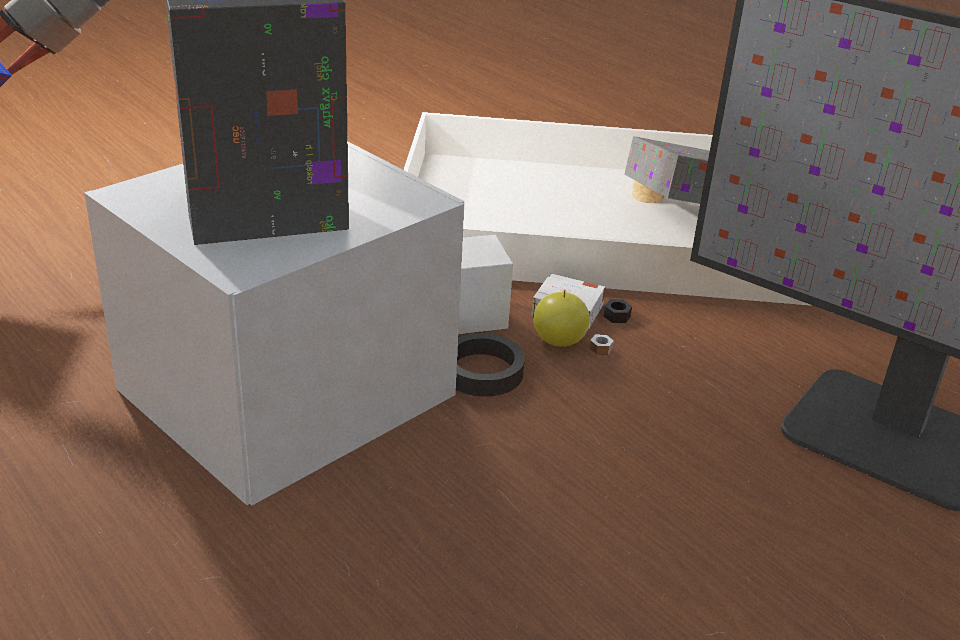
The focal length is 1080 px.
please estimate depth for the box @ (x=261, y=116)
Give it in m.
1.00 metres
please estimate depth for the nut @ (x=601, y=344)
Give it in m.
1.37 metres
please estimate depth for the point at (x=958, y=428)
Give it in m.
1.27 metres
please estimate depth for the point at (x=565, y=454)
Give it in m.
1.21 metres
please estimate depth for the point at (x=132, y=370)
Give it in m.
1.21 metres
